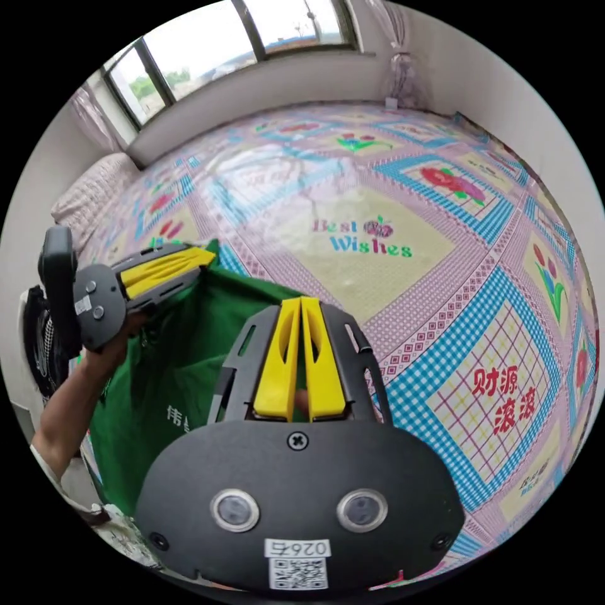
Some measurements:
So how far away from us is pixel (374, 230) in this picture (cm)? It's 20.3 centimetres away.
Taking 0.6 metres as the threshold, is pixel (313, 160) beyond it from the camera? No.
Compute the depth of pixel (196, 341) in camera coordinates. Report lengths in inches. Maybe 7.3 inches.
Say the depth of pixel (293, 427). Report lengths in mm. Somewhere near 48 millimetres.
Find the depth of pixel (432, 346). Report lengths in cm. Approximately 14.1 centimetres.
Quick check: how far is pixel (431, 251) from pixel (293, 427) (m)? 0.229 metres or so.
